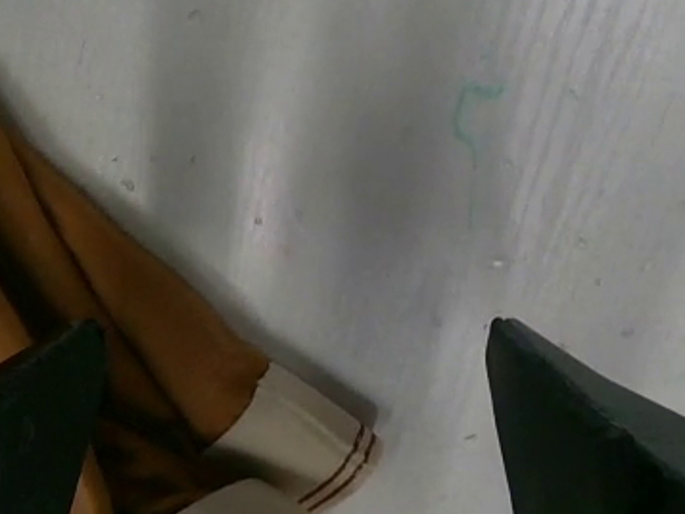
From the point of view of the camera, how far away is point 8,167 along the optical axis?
16.1 centimetres

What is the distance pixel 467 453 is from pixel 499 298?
0.046m

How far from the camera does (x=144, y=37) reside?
15.7cm

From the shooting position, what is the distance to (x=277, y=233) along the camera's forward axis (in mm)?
175

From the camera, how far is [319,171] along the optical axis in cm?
16.9

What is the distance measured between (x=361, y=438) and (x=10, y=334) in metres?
0.084

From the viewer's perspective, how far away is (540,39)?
0.511ft

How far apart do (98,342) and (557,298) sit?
10.5cm

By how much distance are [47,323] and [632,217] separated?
136 millimetres

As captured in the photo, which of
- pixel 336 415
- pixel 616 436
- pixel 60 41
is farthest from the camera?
pixel 336 415

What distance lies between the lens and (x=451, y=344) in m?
0.186

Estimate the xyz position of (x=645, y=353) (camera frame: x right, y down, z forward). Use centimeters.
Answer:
(7.5, 2.4, 18.6)

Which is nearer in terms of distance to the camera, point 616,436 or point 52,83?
point 616,436

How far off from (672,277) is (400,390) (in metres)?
0.071

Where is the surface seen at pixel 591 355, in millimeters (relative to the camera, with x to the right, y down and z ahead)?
(61, 24, 187)

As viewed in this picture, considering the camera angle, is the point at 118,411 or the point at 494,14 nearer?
the point at 494,14

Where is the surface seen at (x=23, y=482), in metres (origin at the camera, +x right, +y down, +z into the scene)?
(-0.045, 0.032, 0.108)

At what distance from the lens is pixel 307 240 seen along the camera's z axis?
0.176 meters

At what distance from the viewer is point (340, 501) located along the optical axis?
7.48 inches

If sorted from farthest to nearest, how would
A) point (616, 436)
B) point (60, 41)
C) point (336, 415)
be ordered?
1. point (336, 415)
2. point (60, 41)
3. point (616, 436)

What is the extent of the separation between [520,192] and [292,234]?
5.3 centimetres

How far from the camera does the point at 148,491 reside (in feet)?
0.566

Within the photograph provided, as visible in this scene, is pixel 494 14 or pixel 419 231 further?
pixel 419 231
